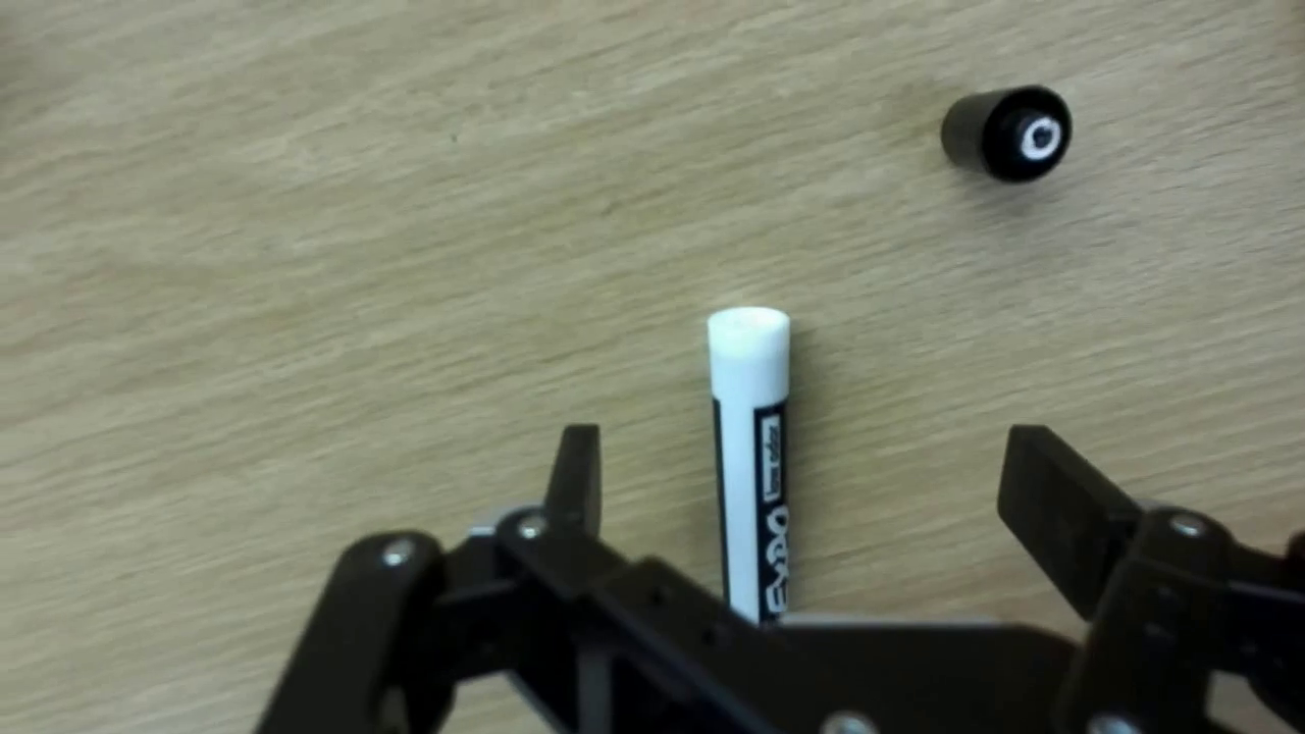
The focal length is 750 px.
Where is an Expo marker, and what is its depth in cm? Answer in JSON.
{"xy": [749, 460], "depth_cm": 17.3}
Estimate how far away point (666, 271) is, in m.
0.175
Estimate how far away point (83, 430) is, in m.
0.183
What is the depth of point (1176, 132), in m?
0.168
